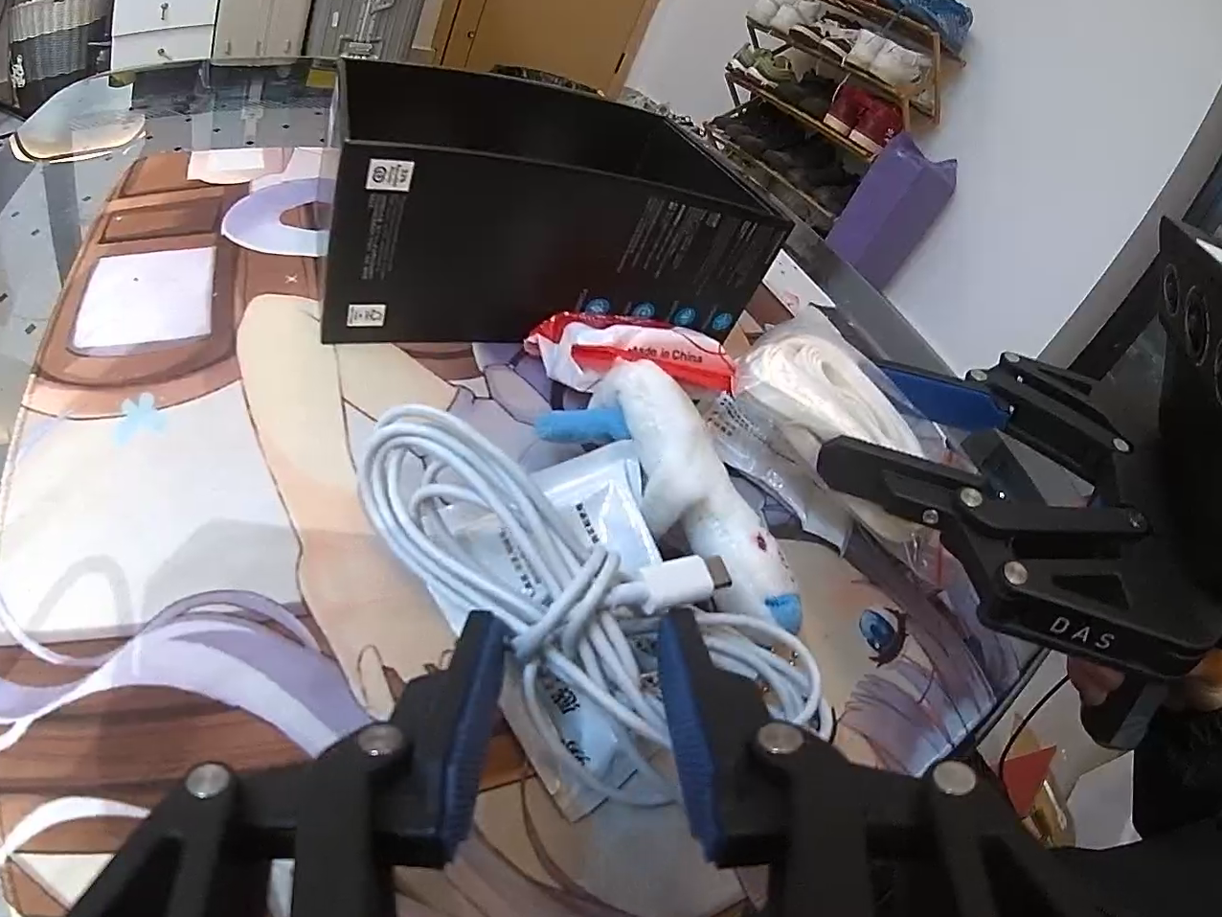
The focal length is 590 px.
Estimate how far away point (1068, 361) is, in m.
1.15
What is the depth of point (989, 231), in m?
1.24
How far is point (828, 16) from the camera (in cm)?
127.7
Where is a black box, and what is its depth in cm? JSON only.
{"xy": [492, 203], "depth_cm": 16.7}
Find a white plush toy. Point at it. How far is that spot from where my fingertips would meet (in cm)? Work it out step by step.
Where the fingertips would meet: at (581, 628), depth: about 13.1 cm
White plush toy: at (636, 402), depth: about 15.9 cm
Ahead = object depth - fingertip depth = 15.9 - 13.1 = 2.8 cm
Right of the fingertips: about 1.5 cm
Down from the fingertips: about -5.4 cm
Total distance = sqrt(ahead^2 + right^2 + down^2) = sqrt(2.8^2 + 1.5^2 + (-5.4)^2) = 6.3 cm
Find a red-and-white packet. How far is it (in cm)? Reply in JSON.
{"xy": [577, 350], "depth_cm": 17.2}
